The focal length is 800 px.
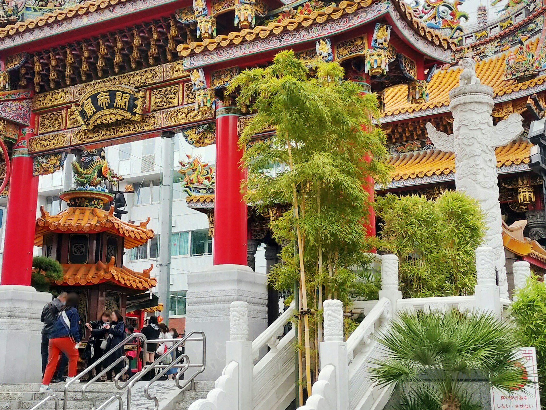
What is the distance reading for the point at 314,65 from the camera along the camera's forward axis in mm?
14425

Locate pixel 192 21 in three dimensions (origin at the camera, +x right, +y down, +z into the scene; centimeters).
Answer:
(-164, -377, 1628)

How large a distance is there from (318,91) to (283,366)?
4.30 m

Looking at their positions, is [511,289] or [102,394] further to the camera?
[511,289]

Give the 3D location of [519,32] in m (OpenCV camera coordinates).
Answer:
(7.84, -5.51, 25.32)

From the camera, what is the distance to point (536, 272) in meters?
23.0

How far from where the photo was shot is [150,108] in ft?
56.9

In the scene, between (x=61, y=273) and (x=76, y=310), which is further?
(x=61, y=273)

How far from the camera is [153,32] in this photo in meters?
17.0

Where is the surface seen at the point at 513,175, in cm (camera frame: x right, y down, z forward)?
(679, -86, 2265)

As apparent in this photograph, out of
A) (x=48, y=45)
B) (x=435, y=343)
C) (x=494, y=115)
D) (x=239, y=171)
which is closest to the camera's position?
(x=435, y=343)

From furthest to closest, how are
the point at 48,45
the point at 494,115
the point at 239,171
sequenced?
the point at 494,115, the point at 48,45, the point at 239,171

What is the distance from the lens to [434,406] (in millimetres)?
10417

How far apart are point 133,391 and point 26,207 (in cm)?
629

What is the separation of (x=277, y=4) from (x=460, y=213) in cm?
583

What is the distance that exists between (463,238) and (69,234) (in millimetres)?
14980

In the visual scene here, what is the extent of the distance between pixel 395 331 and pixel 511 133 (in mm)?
8822

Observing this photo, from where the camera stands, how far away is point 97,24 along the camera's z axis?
1722 centimetres

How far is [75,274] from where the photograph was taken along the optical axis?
25.5 meters

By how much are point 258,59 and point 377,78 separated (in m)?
2.28

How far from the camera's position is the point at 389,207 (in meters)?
14.5

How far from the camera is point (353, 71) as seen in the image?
14857mm
